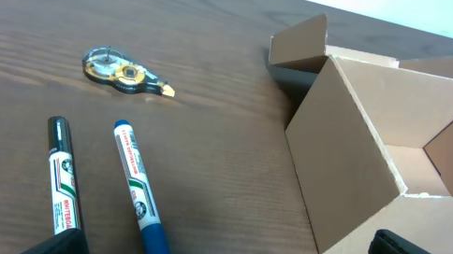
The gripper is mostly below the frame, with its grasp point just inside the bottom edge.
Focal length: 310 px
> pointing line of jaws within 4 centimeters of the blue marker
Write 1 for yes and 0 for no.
0
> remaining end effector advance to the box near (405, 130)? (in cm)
23.2
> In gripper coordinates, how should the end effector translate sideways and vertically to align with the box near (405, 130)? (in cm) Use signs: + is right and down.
19.7, 6.5
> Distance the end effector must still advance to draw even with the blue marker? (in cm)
10.3
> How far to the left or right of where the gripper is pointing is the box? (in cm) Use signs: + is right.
19.7
